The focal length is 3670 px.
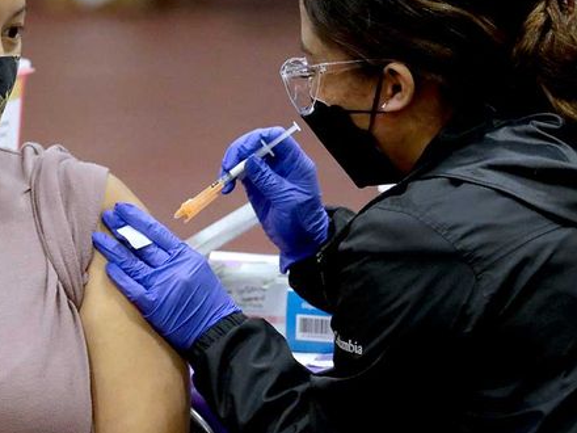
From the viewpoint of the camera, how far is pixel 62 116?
12749mm

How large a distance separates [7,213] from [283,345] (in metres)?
0.39

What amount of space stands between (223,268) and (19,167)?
33 cm

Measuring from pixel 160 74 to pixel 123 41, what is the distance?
156 centimetres

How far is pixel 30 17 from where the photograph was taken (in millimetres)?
16743

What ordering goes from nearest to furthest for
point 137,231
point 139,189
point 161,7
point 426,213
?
1. point 426,213
2. point 137,231
3. point 139,189
4. point 161,7

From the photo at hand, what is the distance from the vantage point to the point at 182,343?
4082 mm

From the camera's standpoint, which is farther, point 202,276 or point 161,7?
point 161,7

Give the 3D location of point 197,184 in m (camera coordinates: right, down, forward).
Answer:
(-0.27, -0.10, 10.97)

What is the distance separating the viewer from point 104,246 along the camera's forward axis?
4.16 metres

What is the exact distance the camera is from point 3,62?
4097mm

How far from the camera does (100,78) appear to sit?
563 inches

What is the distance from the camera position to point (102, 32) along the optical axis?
652 inches

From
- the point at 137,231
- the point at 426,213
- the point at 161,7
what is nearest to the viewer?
the point at 426,213

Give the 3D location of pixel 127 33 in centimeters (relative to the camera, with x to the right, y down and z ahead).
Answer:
(-72, -82, 1654)

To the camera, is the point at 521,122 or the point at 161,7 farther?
the point at 161,7

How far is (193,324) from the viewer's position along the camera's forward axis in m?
4.08

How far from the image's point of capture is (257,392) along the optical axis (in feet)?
12.9

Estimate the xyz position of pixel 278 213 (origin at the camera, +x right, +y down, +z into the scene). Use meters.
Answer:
(-0.01, 0.00, 4.34)

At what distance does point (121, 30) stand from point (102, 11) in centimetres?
103

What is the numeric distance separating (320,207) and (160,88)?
961 cm

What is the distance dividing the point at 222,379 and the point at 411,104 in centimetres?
40

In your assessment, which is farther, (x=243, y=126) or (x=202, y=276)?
(x=243, y=126)
